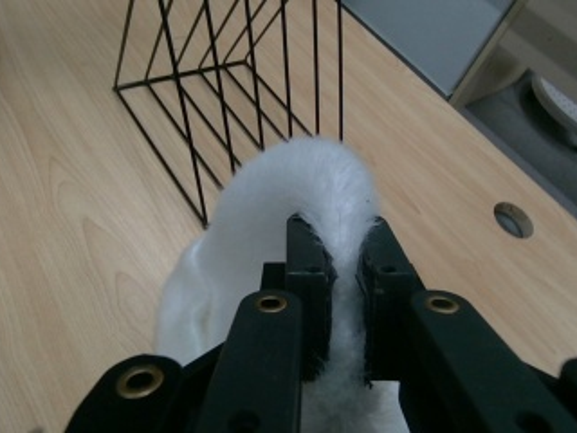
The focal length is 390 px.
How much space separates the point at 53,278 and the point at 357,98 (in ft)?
1.250

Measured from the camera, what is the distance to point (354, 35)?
579 millimetres

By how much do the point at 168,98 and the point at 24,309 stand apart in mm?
243

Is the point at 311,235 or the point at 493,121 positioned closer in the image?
the point at 311,235

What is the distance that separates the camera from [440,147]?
0.475m

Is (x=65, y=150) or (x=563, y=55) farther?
(x=563, y=55)

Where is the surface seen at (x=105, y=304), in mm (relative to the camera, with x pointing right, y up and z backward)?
(-131, -63, -284)

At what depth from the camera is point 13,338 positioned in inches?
10.19

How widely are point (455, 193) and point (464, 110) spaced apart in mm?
1355

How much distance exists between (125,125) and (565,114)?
70.84 inches

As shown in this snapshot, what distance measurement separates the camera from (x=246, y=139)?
406 mm

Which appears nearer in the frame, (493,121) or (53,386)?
(53,386)

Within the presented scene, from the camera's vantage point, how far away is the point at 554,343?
35.0cm

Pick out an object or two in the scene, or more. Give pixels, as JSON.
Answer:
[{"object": "white hat", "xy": [298, 193]}]

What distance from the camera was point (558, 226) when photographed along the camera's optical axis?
0.442 metres

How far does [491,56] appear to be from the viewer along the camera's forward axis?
54.87 inches

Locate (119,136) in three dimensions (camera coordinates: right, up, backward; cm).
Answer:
(-15.8, 7.6, -37.3)

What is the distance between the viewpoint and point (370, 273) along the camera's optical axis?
0.082 m
